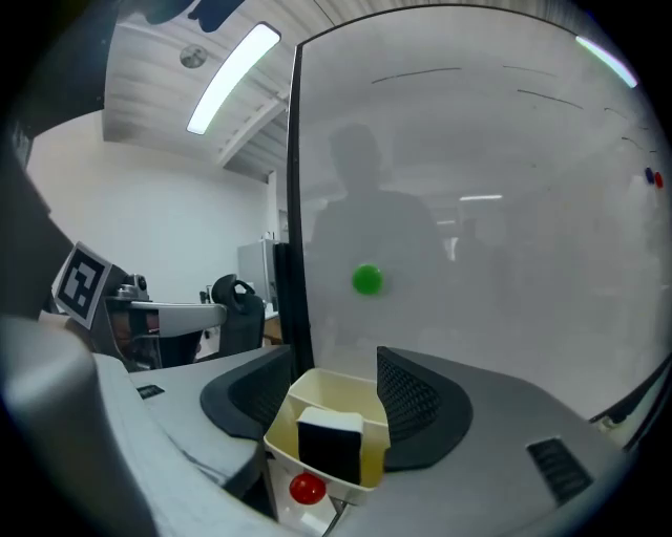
* **far object the green magnet at (x=365, y=280) vs the spot at (x=256, y=221):** The spot at (x=256, y=221)
* **the spot at (x=354, y=274) depth estimate:** 157mm
* **range the spot at (x=200, y=175) to the green magnet at (x=365, y=280):** 2941mm
* **the spot at (x=464, y=336) distance to camera:** 117mm
* **further back: the spot at (x=200, y=175) or the spot at (x=314, y=238):** The spot at (x=200, y=175)
* **est. distance the spot at (x=311, y=187) to the spot at (x=256, y=221):** 2849mm
* **the spot at (x=311, y=187) camera depth:** 185mm
